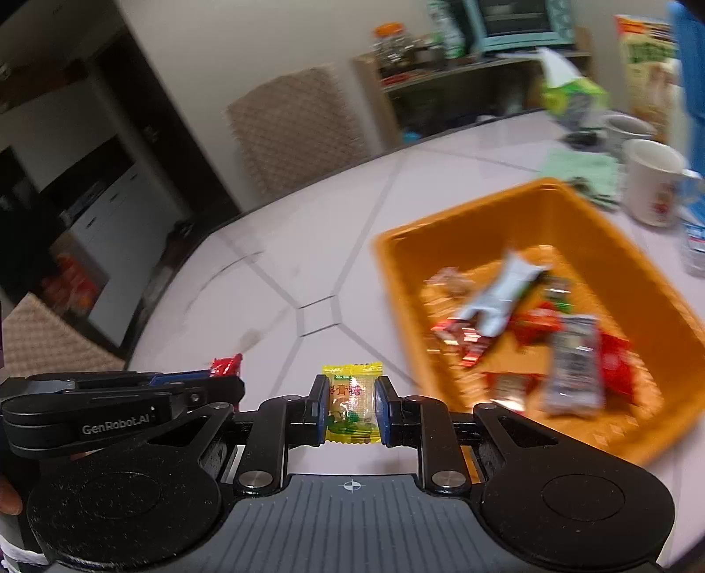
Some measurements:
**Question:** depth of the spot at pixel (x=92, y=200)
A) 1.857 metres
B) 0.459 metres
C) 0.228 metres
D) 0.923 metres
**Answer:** A)

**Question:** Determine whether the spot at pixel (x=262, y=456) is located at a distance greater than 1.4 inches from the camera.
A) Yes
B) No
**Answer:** A)

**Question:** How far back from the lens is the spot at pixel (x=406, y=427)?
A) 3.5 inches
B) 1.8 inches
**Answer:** A)

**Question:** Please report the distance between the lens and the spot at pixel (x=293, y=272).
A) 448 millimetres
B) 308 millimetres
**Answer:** A)

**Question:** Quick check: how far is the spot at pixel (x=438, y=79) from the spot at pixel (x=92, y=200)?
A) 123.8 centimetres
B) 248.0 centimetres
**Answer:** B)

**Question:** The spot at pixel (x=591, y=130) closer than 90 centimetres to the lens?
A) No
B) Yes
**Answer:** B)

